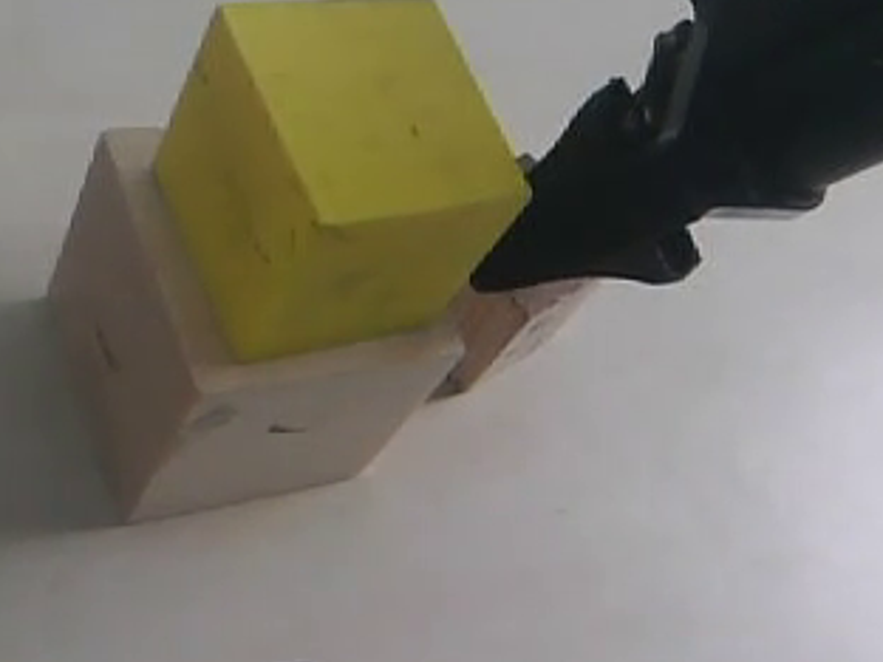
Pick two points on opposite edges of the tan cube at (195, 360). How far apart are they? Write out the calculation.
True size: about 10.7 cm
Edge pixels: (57, 270), (363, 469)
Size in the image = sqrt((363 - 57)^2 + (469 - 270)^2) = 365 px
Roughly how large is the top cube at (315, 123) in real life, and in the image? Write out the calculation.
True size: about 8.6 cm
Edge pixels: (262, 2), (406, 329)
Size in the image = sqrt((406 - 262)^2 + (329 - 2)^2) = 357 px
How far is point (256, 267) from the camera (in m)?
0.32
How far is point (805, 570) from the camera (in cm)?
50.0
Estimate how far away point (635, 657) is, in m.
0.45
